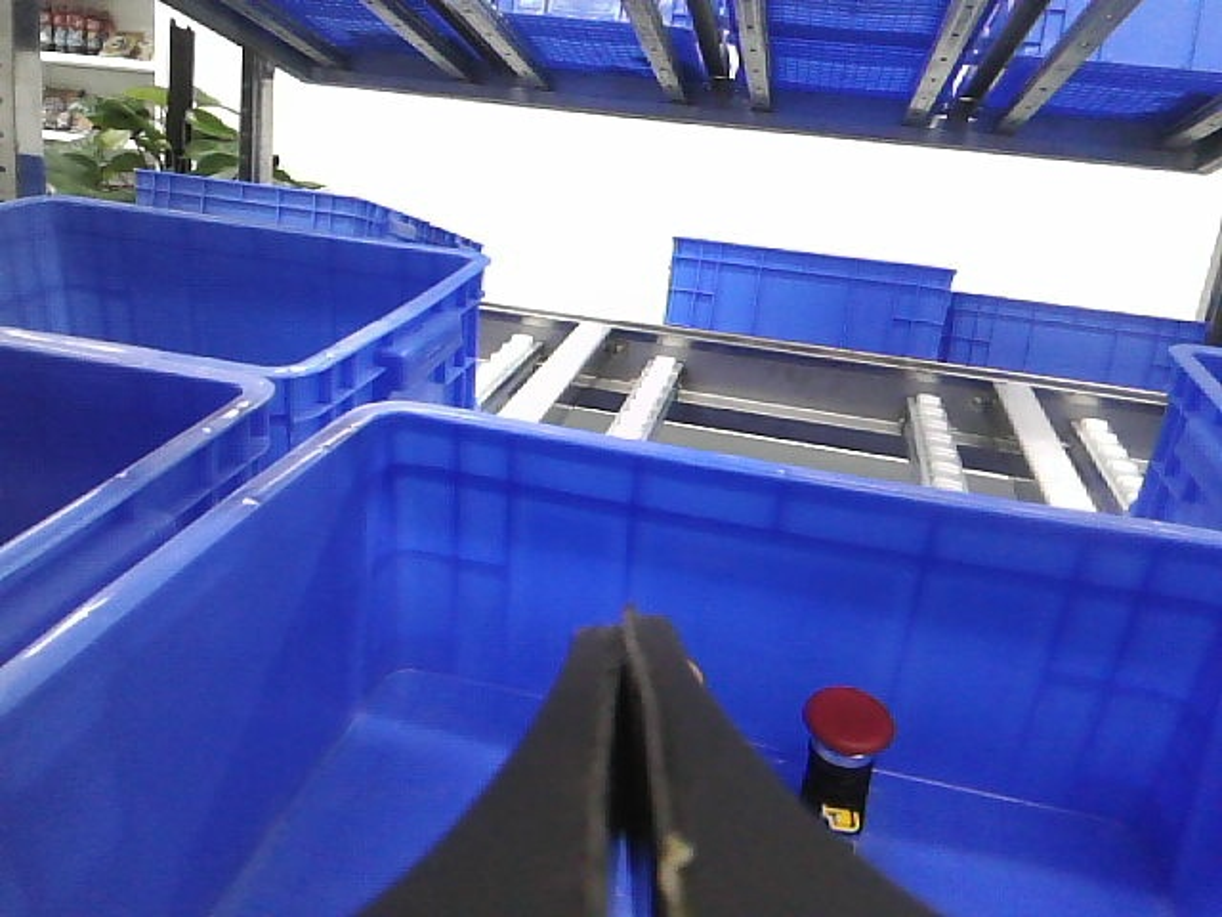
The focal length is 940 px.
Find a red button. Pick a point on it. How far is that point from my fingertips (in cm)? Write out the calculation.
Where the fingertips would meet: pixel (629, 695), depth ≈ 11.7 cm
Red button: pixel (850, 721), depth ≈ 41.2 cm
Ahead = object depth - fingertip depth = 41.2 - 11.7 = 29.5 cm
Right of the fingertips ≈ 10.4 cm
Down from the fingertips ≈ 9.2 cm
Total distance = sqrt(ahead^2 + right^2 + down^2) = sqrt(29.5^2 + 10.4^2 + 9.2^2) = 32.6 cm
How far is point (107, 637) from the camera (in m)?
0.305
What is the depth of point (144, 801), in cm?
33.2
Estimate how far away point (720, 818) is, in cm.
7.3
